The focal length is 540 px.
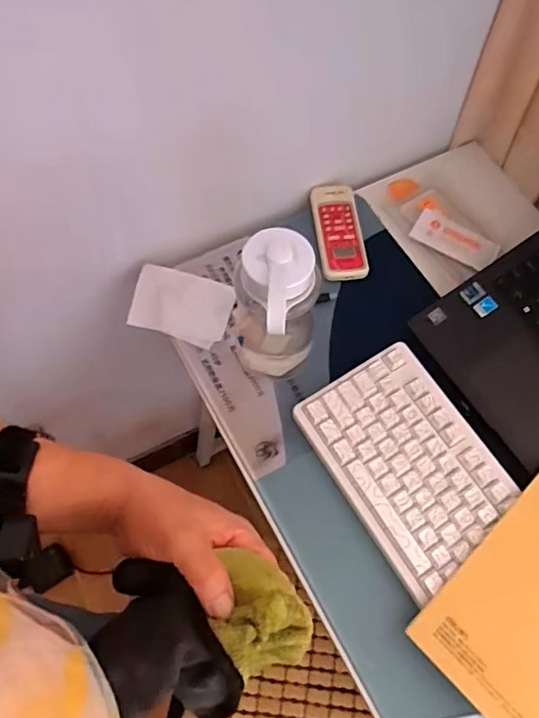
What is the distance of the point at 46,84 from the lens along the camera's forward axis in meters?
0.425

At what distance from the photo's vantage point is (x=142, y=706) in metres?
0.314

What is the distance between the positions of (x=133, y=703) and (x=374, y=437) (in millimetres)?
309

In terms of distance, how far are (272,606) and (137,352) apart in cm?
57.0

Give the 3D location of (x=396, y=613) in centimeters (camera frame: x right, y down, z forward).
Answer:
(11.8, 23.5, 49.6)

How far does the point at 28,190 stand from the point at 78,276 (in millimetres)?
152

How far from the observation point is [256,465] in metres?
0.554

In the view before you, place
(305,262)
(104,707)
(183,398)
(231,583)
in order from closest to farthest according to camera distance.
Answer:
(104,707) < (231,583) < (305,262) < (183,398)

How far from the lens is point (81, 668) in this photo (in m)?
0.273

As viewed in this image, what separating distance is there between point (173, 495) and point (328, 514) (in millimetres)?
219

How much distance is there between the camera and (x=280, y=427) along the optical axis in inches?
22.20

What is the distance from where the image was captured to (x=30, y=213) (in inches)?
23.45

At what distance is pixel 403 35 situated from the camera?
0.527 meters

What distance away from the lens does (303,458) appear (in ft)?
1.804

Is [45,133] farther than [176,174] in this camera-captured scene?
No

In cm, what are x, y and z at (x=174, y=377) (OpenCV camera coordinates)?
(-15.6, 3.1, 90.7)

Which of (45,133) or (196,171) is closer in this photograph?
(45,133)

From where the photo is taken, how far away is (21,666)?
9.58 inches

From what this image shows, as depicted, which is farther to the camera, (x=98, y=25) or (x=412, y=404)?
(x=412, y=404)

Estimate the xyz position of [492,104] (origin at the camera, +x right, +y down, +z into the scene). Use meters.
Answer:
(0.297, -0.338, 0.689)

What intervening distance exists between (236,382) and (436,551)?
263mm

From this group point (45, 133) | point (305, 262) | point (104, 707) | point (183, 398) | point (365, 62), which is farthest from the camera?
point (183, 398)

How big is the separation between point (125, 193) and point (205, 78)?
18.0cm
